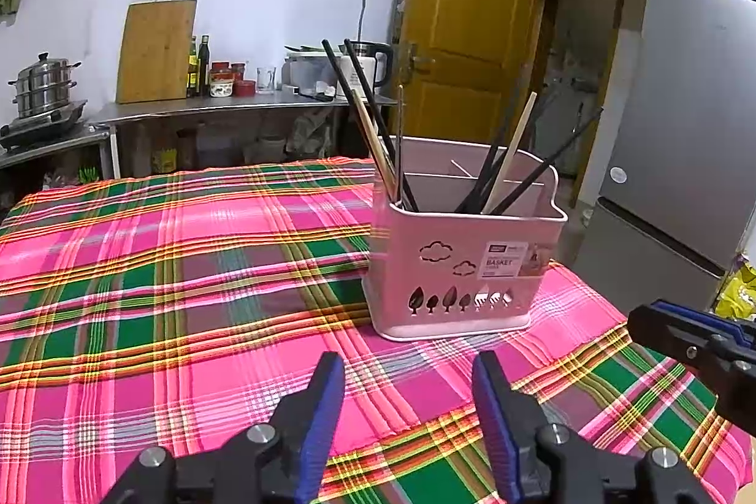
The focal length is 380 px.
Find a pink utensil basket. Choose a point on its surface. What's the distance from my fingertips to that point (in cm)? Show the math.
Where the fingertips would meet: pixel (404, 362), depth ≈ 13.1 cm
Pink utensil basket: pixel (443, 272), depth ≈ 27.8 cm
Forward = object depth - fingertip depth = 27.8 - 13.1 = 14.7 cm
Right of the fingertips ≈ 2.8 cm
Down from the fingertips ≈ -2.8 cm
Distance = √(forward² + right² + down²) = √(14.7² + 2.8² + (-2.8)²) = 15.2 cm
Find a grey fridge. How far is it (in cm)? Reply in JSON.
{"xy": [692, 164], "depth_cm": 79.0}
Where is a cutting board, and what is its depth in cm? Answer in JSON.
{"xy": [154, 59], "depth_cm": 109.6}
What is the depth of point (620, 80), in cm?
227.5
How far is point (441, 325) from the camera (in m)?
0.305
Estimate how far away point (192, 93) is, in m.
1.264
